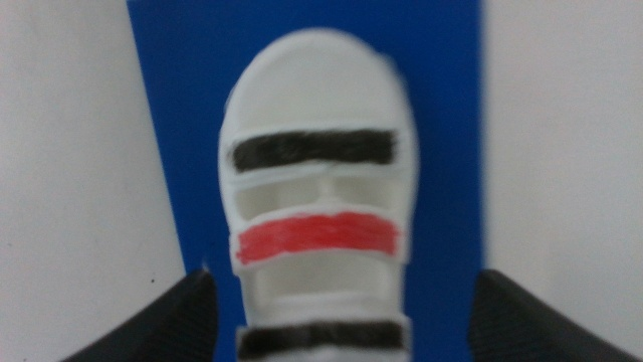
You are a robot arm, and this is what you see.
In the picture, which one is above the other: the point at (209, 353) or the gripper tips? the gripper tips
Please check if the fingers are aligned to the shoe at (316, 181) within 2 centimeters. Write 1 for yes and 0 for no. 0
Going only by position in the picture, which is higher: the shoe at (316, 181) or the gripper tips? the shoe at (316, 181)
